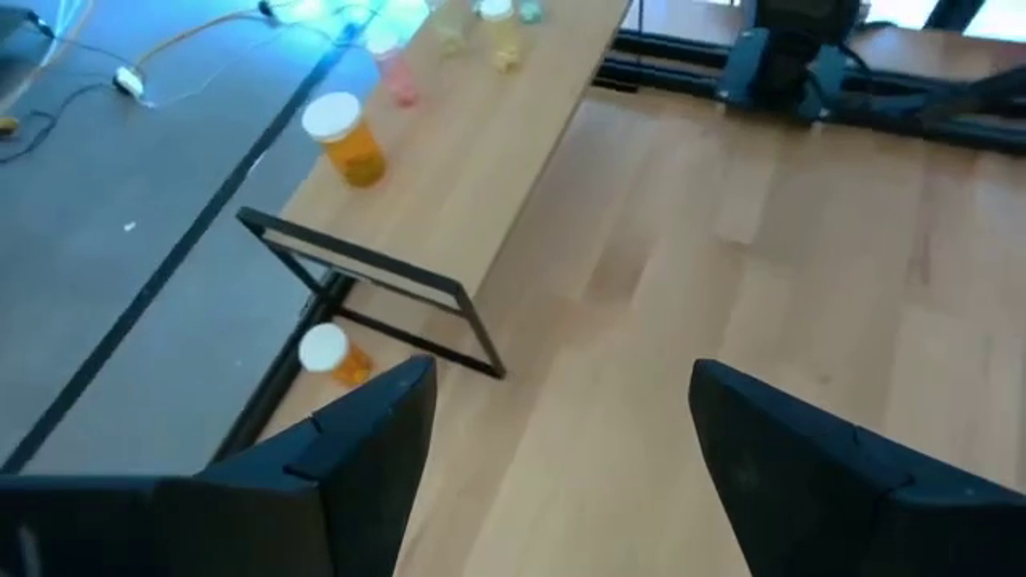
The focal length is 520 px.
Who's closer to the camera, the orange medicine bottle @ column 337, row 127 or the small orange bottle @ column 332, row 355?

The orange medicine bottle.

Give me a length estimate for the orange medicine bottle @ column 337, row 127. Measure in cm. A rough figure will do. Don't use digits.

Eight centimetres.

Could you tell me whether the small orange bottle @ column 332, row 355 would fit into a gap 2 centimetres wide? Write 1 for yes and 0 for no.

0

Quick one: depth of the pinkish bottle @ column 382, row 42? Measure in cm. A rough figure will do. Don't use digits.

Forty-four centimetres.

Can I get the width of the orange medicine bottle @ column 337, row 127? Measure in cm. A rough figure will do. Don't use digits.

Four centimetres.

